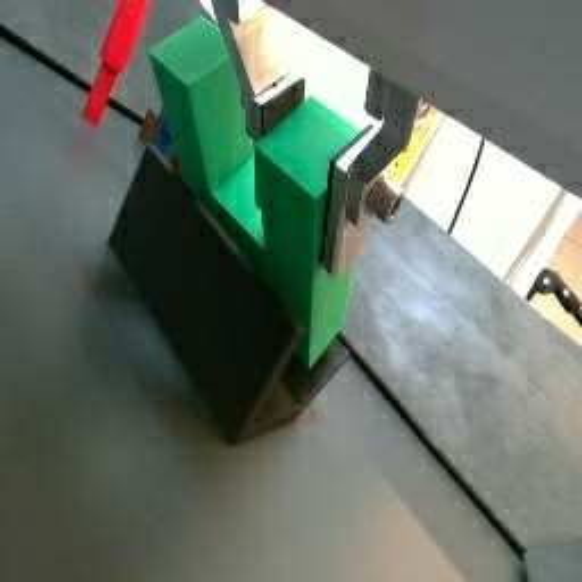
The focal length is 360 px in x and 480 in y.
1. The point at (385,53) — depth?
0.071 meters
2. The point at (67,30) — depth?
0.388 meters
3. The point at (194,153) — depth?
0.168 meters
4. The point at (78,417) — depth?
0.112 meters
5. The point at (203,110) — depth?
0.155 meters
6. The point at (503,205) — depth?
0.516 meters
